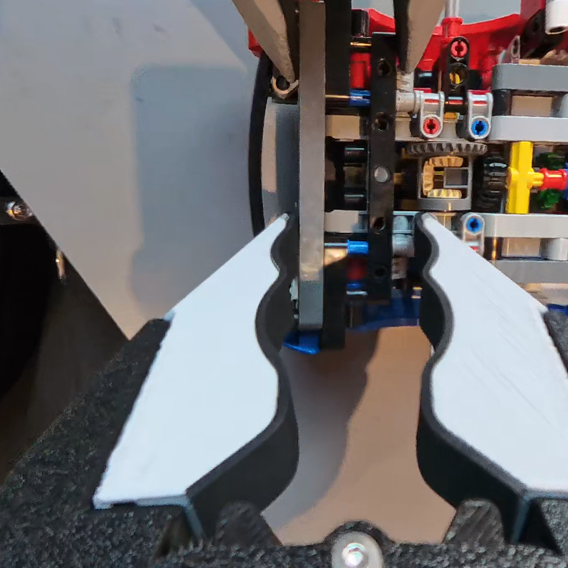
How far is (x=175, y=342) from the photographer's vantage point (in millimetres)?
92

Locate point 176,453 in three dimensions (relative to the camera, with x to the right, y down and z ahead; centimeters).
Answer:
(-1.5, 2.5, 7.2)

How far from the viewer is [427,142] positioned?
0.462 ft

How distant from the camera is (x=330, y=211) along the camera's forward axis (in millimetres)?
149

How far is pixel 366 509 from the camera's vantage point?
0.232 m

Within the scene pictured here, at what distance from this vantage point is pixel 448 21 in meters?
0.145

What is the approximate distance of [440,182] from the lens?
5.84 inches

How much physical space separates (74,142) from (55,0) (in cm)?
5.3

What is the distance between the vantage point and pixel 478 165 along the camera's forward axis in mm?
146

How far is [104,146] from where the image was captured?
20.0cm

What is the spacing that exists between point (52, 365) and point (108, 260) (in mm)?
122

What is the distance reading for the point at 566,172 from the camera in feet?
0.438

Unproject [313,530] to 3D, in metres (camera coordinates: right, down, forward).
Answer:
(0.017, 0.122, 0.233)

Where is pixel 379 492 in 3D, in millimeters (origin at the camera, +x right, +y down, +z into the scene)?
(51, 105, 230)
